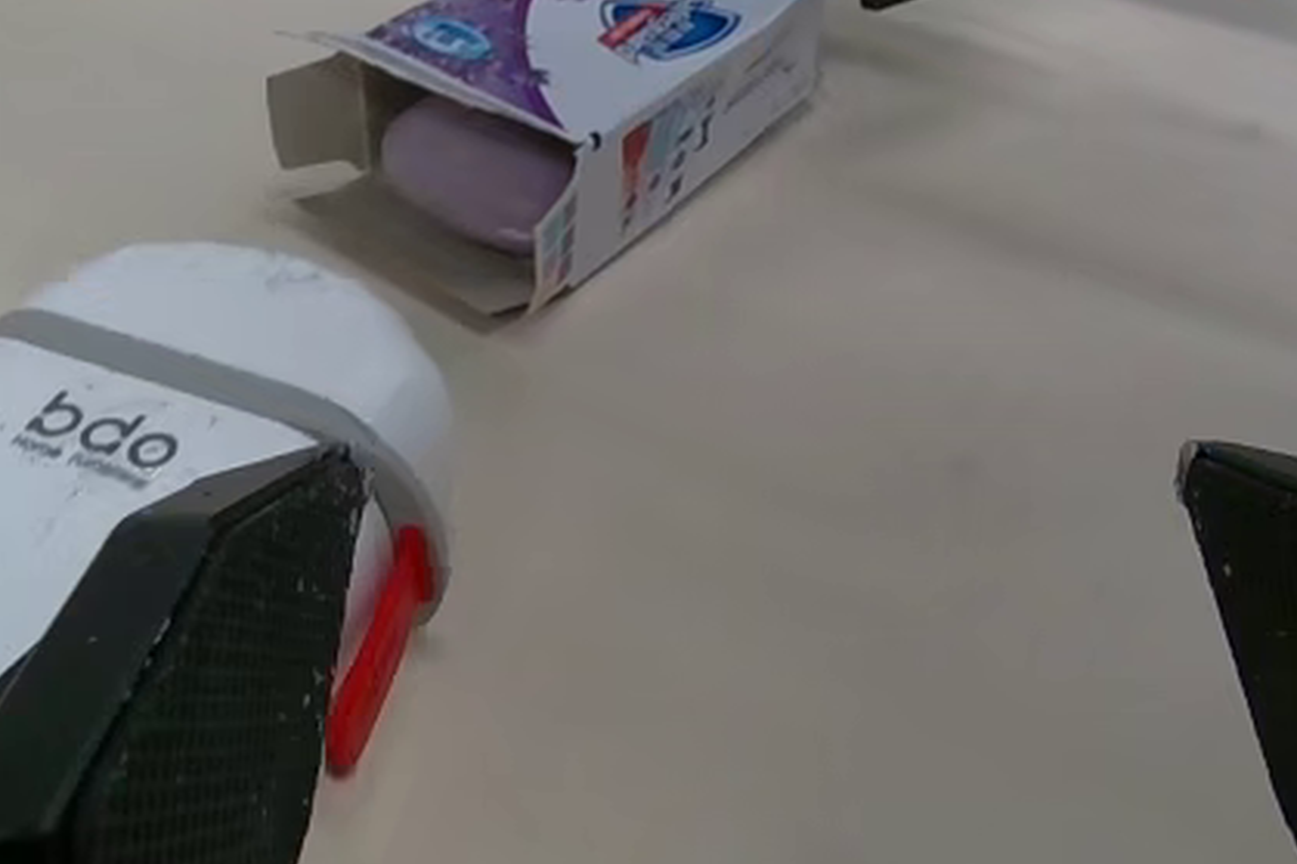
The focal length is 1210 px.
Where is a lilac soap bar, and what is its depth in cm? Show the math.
Position in the image: (468, 168)
Edge pixels: (445, 221), (496, 119)
Size in pixels = √((496 - 445)² + (221 - 119)²) = 114 px
Actual size ≈ 2.1 cm
Depth = focal length · actual size / size in pixels = 1210 · 2.1 / 114 = 22.3 cm
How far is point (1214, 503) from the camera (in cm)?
9.9
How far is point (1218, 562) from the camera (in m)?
0.10
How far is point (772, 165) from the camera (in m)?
0.29
